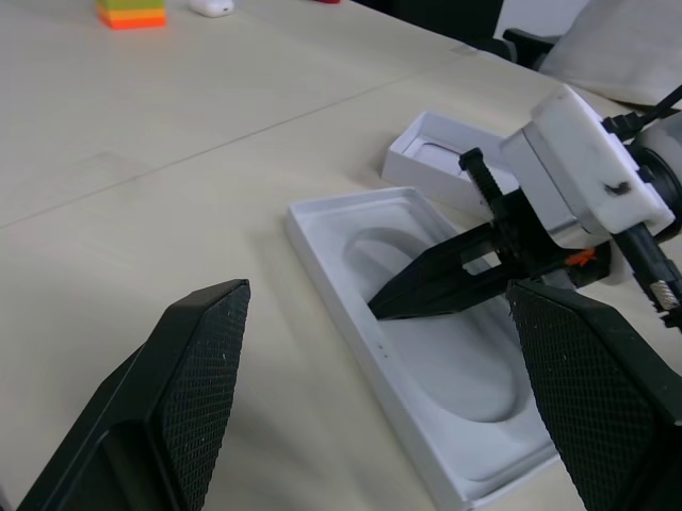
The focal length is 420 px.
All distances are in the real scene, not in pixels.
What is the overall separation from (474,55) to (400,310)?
0.55 meters

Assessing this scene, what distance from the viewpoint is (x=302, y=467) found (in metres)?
0.15

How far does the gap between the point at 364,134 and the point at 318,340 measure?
21.3 cm

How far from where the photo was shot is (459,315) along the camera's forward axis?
216 millimetres

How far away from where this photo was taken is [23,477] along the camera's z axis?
0.13 meters

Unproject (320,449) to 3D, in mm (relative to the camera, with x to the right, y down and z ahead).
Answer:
(-8, 72, 157)

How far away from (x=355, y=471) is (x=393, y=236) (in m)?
0.14

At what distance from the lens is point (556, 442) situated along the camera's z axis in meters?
0.08

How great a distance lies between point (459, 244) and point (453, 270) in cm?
1.4

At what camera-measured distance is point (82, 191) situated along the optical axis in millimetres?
235

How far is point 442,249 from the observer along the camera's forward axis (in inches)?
8.36

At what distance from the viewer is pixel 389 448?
0.16 meters

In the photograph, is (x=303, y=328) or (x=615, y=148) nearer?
(x=615, y=148)

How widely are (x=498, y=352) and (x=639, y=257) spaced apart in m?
0.09

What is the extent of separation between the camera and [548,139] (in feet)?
0.47

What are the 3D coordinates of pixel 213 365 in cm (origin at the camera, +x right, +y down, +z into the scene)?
(-2.3, 2.0, 7.7)

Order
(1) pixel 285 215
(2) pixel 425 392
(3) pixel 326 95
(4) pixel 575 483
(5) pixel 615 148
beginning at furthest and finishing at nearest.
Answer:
(3) pixel 326 95 → (1) pixel 285 215 → (2) pixel 425 392 → (5) pixel 615 148 → (4) pixel 575 483

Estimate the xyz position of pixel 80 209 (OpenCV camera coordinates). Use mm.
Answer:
(-141, -26, 224)

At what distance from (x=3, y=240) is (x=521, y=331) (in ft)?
0.76

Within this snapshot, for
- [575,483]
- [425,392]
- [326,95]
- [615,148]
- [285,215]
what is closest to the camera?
[575,483]

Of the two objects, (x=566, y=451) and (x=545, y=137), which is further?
(x=545, y=137)

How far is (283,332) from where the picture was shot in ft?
0.63

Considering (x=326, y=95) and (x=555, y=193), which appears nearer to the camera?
(x=555, y=193)
